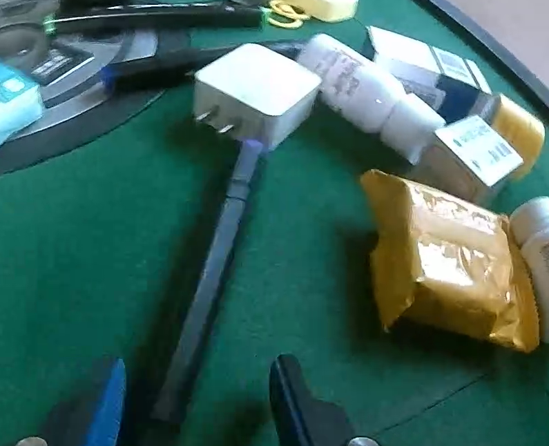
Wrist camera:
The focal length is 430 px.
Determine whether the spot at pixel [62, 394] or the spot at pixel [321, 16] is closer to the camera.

The spot at pixel [62, 394].

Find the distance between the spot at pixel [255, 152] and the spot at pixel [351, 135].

6.4 centimetres.

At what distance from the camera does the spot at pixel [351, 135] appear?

21.4 centimetres.

